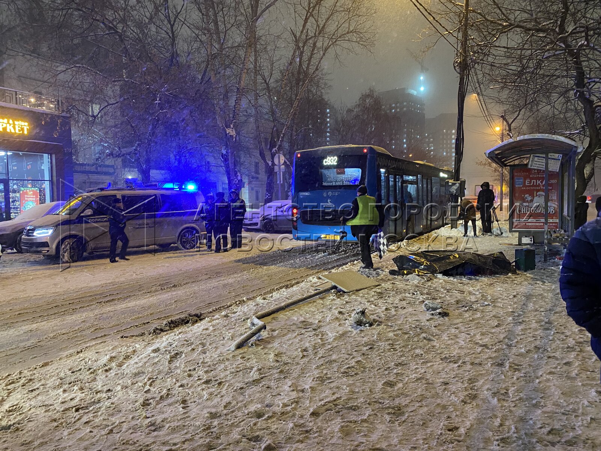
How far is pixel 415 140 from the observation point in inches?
2227

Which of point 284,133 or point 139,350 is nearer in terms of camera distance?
point 139,350

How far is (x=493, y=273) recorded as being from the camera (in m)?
8.84

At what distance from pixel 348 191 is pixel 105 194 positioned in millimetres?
7164

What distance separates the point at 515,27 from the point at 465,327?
9213 mm

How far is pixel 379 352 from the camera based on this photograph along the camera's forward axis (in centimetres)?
466

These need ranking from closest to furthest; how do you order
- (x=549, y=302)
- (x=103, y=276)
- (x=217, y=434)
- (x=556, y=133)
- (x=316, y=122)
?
(x=217, y=434) → (x=549, y=302) → (x=103, y=276) → (x=556, y=133) → (x=316, y=122)

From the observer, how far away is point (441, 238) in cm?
1638

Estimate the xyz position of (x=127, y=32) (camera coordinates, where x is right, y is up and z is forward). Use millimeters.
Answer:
(-9006, 10023, 21594)

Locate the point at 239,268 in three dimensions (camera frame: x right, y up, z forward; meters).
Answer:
(-1.57, -1.10, 10.59)

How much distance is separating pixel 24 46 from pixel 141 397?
25.0 m

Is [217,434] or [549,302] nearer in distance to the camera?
[217,434]

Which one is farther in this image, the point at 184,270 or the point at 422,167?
the point at 422,167

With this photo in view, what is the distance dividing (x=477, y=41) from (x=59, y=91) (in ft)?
78.4

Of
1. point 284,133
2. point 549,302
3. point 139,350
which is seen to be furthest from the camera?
point 284,133

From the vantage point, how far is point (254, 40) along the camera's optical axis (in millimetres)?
20859

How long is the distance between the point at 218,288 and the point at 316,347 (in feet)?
13.0

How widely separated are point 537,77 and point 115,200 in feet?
40.2

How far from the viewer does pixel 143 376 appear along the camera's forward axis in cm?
419

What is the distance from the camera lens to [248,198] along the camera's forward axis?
2060 inches

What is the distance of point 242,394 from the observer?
3.74 meters

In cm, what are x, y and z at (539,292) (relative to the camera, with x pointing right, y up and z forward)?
(426, -119, 738)

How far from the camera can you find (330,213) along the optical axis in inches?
512
